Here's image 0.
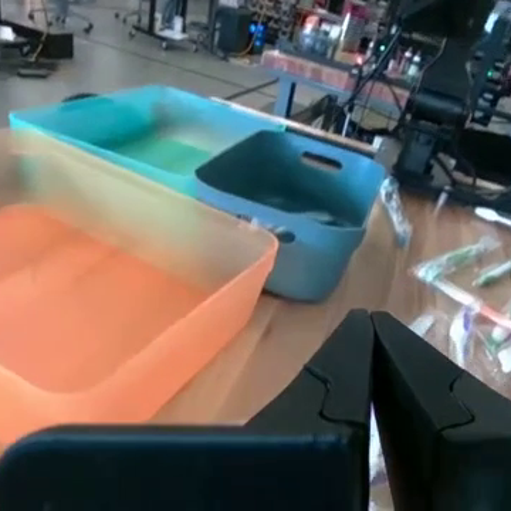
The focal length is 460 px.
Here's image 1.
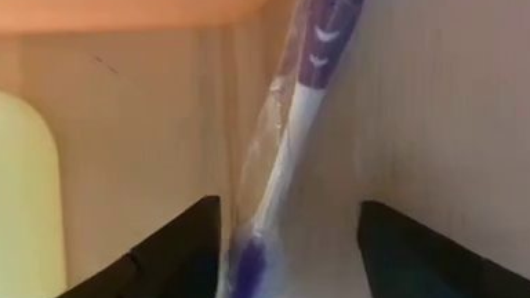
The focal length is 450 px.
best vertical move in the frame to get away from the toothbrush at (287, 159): down
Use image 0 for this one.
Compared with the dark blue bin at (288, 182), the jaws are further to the right in the image.
